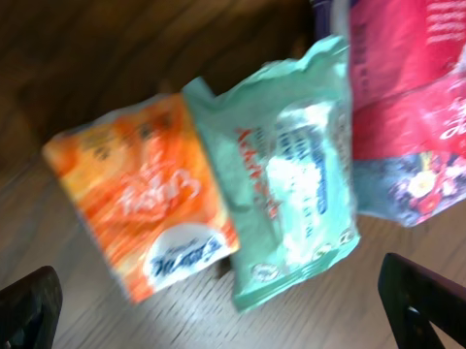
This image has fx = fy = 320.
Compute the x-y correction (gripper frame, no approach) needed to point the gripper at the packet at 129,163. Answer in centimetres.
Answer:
left: 3.0 cm; up: 2.7 cm
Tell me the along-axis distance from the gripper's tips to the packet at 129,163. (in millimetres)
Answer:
approximately 34 mm
